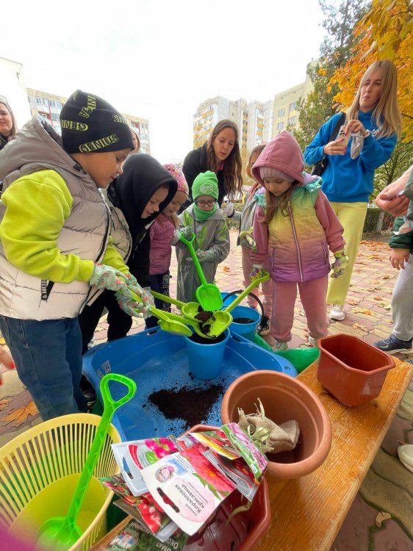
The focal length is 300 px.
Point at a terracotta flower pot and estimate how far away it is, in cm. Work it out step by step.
Location: (280, 411)
Edges: (243, 375), (322, 461)
Span in pixels = sqrt((322 - 243)**2 + (461 - 375)**2) = 117 px
Real span ~ 29.8 cm
Depth = focal length * real span / span in pixels = 300 * 29.8 / 117 = 76.4 cm
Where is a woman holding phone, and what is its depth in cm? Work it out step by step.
Location: (357, 161)
Edges: (331, 317), (377, 62)
Span in pixels = sqrt((377 - 331)**2 + (317 - 62)**2) = 259 px
Real span ~ 145.5 cm
Depth = focal length * real span / span in pixels = 300 * 145.5 / 259 = 168.5 cm
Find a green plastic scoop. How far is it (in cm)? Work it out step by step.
Location: (191, 319)
Edges: (151, 292), (225, 328)
Span in pixels = sqrt((225 - 151)**2 + (328 - 292)**2) = 82 px
Real span ~ 36.5 cm
Depth = focal length * real span / span in pixels = 300 * 36.5 / 82 = 133.5 cm
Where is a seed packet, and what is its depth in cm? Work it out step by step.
Location: (187, 487)
Edges: (159, 460), (213, 512)
Span in pixels = sqrt((213 - 159)**2 + (512 - 460)**2) = 75 px
Real span ~ 12.8 cm
Depth = focal length * real span / span in pixels = 300 * 12.8 / 75 = 51.2 cm
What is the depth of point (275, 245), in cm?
141.9
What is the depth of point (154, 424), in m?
1.107
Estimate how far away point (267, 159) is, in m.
1.238
